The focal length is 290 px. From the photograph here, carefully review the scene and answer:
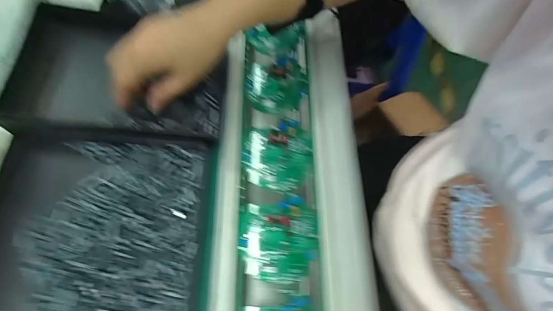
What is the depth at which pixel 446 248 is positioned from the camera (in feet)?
0.94

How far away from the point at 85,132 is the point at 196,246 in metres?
0.17

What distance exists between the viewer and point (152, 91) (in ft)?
1.06

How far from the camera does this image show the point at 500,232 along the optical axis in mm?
254

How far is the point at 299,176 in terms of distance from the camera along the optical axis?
1.176ft

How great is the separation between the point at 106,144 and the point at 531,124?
1.302 feet

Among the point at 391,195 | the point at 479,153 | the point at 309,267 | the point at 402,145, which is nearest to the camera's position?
the point at 479,153

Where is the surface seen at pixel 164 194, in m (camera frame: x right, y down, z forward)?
(-0.119, 0.041, 0.311)

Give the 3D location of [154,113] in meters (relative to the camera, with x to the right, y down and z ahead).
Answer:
(-0.143, -0.049, 0.343)

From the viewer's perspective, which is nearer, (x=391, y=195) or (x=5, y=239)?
(x=5, y=239)

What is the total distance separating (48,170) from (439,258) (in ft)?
1.37

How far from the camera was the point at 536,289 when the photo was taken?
204 mm

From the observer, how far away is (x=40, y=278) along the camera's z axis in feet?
0.85

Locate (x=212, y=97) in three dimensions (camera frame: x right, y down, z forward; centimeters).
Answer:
(-8.0, -7.1, 36.3)

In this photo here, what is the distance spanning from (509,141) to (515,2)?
123mm

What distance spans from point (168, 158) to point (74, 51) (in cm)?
19.7

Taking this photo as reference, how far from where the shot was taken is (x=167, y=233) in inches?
11.42

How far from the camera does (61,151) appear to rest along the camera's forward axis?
0.30 m

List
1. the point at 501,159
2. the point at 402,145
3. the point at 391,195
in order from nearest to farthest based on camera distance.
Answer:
1. the point at 501,159
2. the point at 391,195
3. the point at 402,145

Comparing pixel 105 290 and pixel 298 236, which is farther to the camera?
pixel 298 236

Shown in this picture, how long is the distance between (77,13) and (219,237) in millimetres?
320

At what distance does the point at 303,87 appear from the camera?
40.7 cm

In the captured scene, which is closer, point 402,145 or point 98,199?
point 98,199
